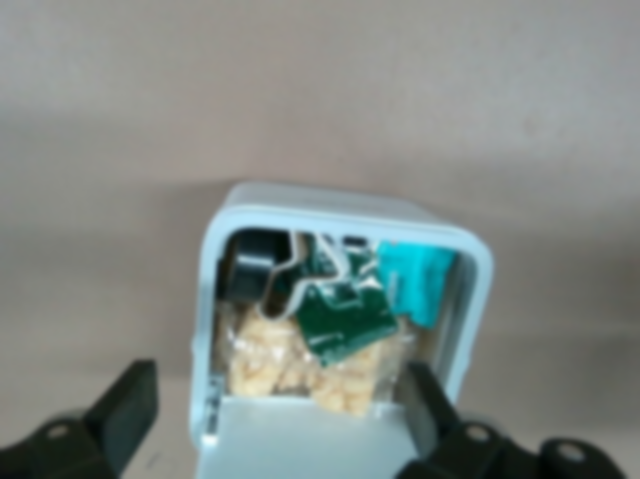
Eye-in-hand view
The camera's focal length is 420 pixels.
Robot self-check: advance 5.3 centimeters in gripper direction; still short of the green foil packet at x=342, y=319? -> yes
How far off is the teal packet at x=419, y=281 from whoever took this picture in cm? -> 23.7 centimeters
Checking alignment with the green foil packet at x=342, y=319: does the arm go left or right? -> right
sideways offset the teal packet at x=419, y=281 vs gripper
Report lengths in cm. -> 7.2 centimeters to the right
